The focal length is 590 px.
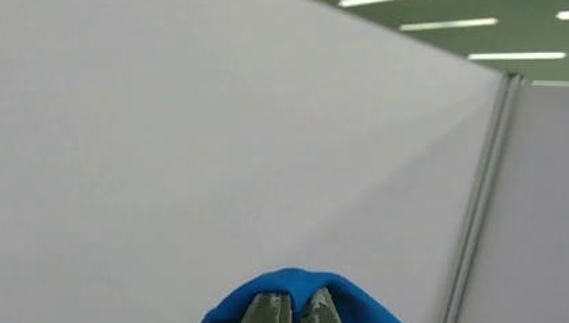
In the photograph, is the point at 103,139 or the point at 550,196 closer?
the point at 103,139

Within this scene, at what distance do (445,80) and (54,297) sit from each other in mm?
759

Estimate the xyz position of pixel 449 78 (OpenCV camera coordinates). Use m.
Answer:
(0.305, -0.152, 1.098)

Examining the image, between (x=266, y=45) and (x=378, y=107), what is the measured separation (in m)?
0.242

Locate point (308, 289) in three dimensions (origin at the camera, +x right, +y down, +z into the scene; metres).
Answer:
(0.006, 0.030, 0.134)

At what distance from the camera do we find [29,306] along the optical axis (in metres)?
0.779

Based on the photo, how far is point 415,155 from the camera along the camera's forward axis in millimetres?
1087

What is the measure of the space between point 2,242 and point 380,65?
2.115 feet

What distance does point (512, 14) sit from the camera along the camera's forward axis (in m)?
2.739

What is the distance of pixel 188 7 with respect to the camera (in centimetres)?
83.0

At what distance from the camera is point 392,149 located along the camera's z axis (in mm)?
1057

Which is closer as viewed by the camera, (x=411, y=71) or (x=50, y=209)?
(x=50, y=209)

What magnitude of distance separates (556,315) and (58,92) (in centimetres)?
88.5

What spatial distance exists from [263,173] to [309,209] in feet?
0.370

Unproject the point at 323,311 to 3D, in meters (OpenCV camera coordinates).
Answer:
(0.008, 0.031, 0.117)

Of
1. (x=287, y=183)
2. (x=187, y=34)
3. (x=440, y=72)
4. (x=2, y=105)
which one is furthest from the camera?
(x=440, y=72)

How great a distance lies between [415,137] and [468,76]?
0.164m

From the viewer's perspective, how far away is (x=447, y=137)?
112.0 centimetres

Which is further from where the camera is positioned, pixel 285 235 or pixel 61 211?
pixel 285 235

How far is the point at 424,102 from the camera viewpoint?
1.076 meters

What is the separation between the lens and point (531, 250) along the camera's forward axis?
3.513ft

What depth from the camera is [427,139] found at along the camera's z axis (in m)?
1.097

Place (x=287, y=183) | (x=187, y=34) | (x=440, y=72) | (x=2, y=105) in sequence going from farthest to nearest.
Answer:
(x=440, y=72) → (x=287, y=183) → (x=187, y=34) → (x=2, y=105)
